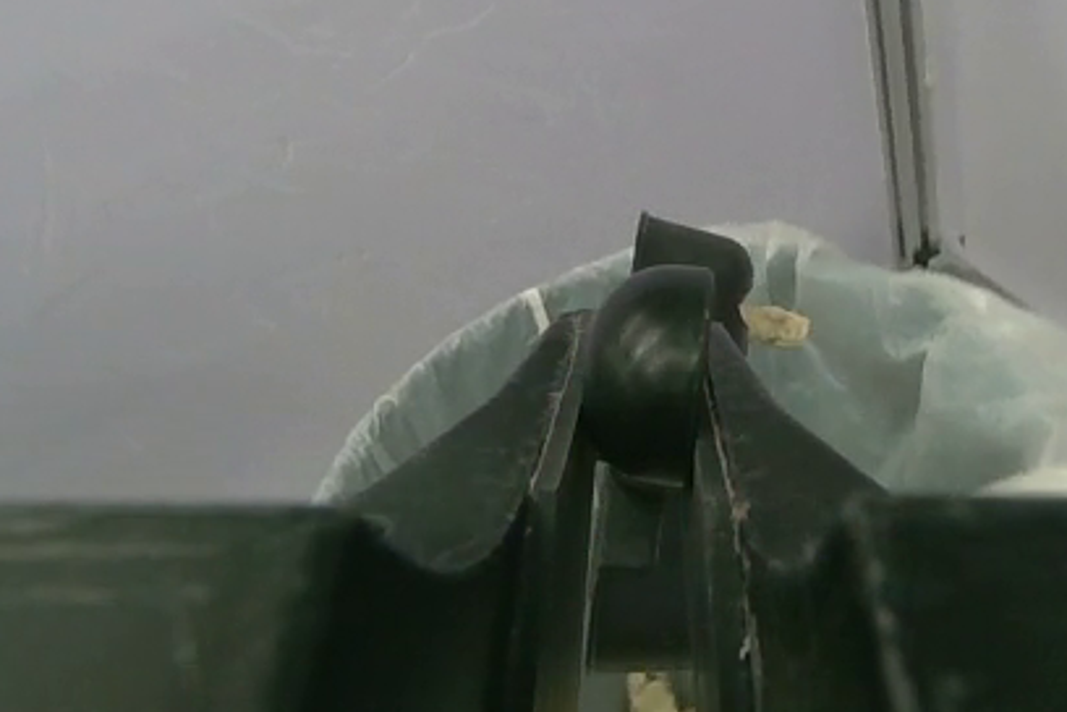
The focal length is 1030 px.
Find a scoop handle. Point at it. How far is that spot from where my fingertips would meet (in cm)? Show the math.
Where the fingertips would meet: at (637, 339), depth ~ 14.9 cm
Scoop handle: at (655, 365), depth ~ 11.4 cm
Ahead = object depth - fingertip depth = 11.4 - 14.9 = -3.5 cm
Right of the fingertips ~ 0.2 cm
Down from the fingertips ~ -0.1 cm
Straight-line distance = sqrt(ahead**2 + right**2 + down**2) = sqrt((-3.5)**2 + 0.2**2 + (-0.1)**2) = 3.5 cm
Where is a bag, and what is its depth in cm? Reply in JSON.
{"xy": [982, 391], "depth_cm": 31.8}
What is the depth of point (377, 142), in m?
0.659
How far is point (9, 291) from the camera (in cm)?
60.8
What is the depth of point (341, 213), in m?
0.669
